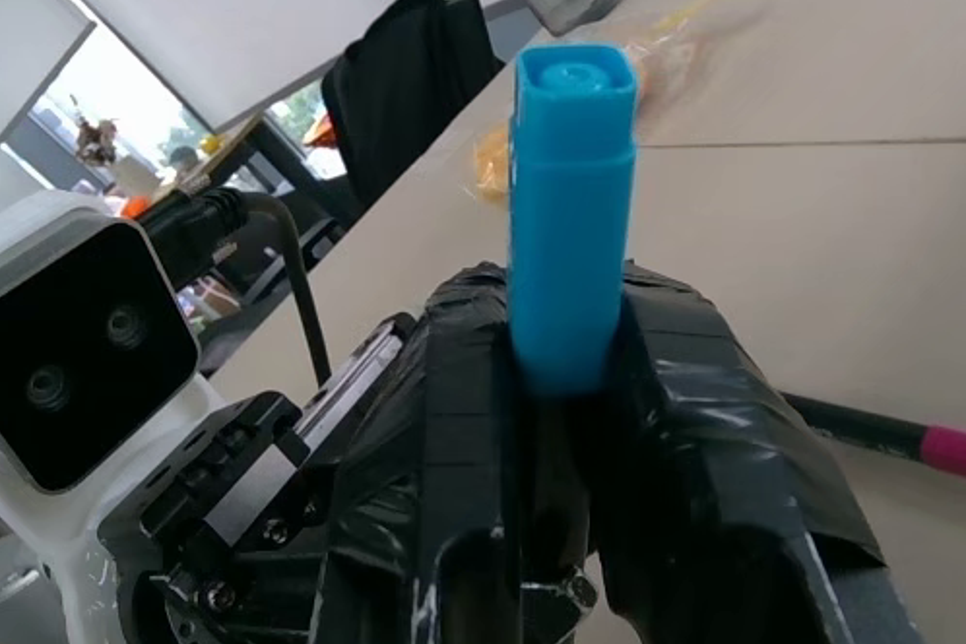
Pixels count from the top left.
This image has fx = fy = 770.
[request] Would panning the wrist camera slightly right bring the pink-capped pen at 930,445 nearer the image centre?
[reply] Yes
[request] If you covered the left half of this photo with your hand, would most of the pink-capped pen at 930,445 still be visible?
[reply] Yes
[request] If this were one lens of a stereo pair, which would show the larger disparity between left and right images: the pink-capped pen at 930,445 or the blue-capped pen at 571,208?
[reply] The blue-capped pen
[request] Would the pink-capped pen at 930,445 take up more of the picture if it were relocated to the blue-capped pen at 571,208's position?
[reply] Yes
